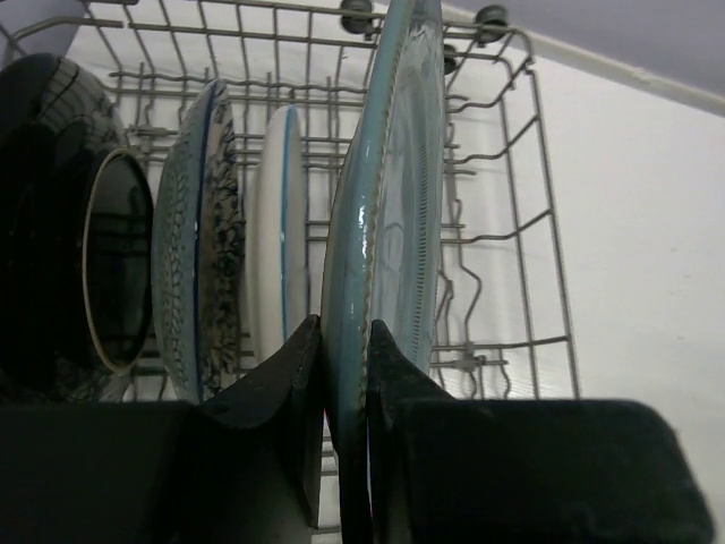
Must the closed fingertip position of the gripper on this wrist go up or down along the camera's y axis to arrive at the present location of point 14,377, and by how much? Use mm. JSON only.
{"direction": "down", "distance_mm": 24}

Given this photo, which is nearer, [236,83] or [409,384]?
[409,384]

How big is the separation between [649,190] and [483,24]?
0.866ft

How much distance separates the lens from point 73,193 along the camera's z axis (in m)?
0.205

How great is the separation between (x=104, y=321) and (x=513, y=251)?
354 mm

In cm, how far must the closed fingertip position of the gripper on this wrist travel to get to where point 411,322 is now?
9.4

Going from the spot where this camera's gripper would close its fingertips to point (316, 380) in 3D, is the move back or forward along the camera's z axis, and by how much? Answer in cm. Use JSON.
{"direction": "back", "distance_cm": 4.4}

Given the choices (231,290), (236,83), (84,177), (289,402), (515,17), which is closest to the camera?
(289,402)

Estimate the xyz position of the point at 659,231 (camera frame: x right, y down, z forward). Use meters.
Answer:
(0.317, -0.050, 0.472)

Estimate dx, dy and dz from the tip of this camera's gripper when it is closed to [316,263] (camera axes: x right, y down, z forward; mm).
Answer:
(-38, -29, 245)

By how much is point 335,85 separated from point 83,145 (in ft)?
0.904

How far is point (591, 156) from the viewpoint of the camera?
0.481 meters

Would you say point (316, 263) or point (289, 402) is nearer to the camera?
point (289, 402)

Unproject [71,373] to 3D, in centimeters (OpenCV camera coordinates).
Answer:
(-13.9, 4.5, 20.7)

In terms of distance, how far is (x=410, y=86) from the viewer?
18.0 cm

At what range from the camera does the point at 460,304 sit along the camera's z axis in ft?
1.355

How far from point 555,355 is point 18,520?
443 mm

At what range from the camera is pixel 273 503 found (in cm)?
6.5

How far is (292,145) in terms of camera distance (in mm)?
223

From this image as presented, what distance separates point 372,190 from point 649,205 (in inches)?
19.05

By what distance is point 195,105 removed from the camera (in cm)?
20.8

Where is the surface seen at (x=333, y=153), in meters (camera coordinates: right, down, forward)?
(-0.030, -0.118, 0.419)

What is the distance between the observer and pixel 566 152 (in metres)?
0.477

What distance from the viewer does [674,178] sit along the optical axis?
0.493 meters

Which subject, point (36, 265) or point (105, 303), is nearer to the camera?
point (36, 265)

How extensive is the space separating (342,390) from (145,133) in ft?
1.249

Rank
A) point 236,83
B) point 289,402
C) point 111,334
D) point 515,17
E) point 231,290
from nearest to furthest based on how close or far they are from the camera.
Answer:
point 289,402, point 111,334, point 231,290, point 236,83, point 515,17
